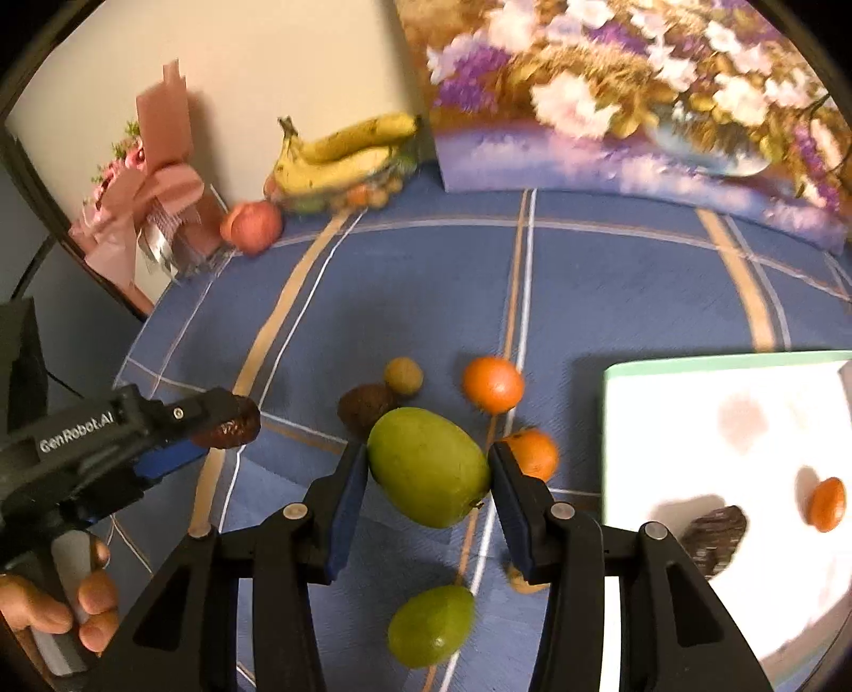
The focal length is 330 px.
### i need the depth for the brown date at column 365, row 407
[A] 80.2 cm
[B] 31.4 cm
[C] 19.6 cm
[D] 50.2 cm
[C] 19.6 cm

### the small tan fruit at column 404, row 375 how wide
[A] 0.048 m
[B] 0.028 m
[B] 0.028 m

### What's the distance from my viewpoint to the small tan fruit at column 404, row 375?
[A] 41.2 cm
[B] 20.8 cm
[B] 20.8 cm

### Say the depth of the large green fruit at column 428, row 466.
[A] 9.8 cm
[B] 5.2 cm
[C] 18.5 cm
[A] 9.8 cm

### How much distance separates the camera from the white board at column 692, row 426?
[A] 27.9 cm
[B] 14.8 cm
[B] 14.8 cm

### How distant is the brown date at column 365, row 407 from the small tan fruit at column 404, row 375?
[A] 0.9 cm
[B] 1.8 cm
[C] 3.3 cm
[C] 3.3 cm

